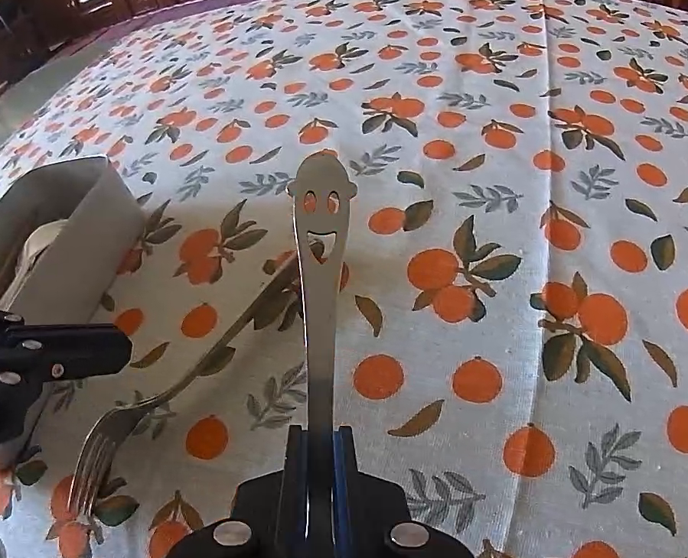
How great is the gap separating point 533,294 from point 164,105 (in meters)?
0.399

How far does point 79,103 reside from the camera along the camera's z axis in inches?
21.32

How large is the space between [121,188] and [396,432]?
0.742 ft

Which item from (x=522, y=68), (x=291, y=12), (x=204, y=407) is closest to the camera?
(x=204, y=407)

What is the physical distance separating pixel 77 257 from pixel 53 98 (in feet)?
1.809

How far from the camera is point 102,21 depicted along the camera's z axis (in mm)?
1459

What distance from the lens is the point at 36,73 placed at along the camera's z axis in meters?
0.822

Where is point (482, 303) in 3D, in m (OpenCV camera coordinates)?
(0.064, 0.010, 0.211)

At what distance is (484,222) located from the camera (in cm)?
24.2

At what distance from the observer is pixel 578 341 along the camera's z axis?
0.187 metres

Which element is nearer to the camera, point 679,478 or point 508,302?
point 679,478

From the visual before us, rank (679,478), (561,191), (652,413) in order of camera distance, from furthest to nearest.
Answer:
(561,191) → (652,413) → (679,478)

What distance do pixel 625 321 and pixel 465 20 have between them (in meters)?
0.378

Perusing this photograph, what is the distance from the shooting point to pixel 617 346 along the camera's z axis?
18.1 cm

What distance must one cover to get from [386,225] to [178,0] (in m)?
1.522

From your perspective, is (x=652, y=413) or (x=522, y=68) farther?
(x=522, y=68)

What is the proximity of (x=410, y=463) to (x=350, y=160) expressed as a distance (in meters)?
0.197

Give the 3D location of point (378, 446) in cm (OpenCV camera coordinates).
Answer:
(1.4, 6.6, 17.7)

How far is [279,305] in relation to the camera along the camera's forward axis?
23.3 cm

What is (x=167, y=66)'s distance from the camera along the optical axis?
20.64 inches

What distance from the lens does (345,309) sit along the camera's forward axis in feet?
0.732

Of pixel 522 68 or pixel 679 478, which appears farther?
pixel 522 68

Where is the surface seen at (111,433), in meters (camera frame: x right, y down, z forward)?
(-0.115, 0.074, 0.203)
